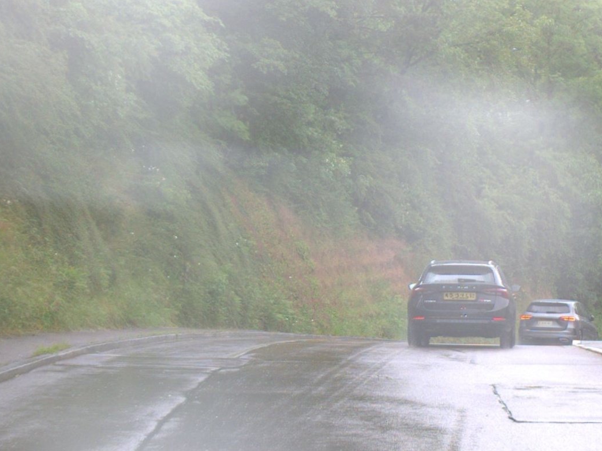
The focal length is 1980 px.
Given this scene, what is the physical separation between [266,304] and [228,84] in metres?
5.96

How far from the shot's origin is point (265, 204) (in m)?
56.9

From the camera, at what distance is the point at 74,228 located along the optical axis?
1381 inches

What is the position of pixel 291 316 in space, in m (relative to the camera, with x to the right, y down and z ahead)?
(-0.26, 2.43, 53.10)

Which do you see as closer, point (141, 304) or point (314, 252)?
point (141, 304)

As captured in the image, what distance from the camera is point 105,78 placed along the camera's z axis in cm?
4038

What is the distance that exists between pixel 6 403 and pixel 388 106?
5395 cm

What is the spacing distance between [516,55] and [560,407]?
5639cm

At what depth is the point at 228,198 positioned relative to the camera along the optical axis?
52265 mm

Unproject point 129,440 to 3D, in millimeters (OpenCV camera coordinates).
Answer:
(-1223, 1527, 14108)

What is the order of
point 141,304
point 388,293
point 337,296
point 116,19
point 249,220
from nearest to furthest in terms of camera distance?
point 141,304 → point 116,19 → point 249,220 → point 337,296 → point 388,293

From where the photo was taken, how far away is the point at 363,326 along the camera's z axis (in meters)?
60.8

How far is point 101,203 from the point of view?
36.5m

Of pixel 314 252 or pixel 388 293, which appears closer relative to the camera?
pixel 314 252

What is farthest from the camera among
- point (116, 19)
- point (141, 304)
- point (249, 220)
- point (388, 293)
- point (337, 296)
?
point (388, 293)

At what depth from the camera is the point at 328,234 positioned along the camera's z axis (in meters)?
63.0

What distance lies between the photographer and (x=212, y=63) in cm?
4823

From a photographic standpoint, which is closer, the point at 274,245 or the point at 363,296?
the point at 274,245

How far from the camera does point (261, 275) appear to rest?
5144 cm

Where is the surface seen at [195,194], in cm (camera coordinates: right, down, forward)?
(-245, -73, 4617)

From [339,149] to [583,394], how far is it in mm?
44170

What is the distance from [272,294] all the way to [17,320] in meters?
23.6

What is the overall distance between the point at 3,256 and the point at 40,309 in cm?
93
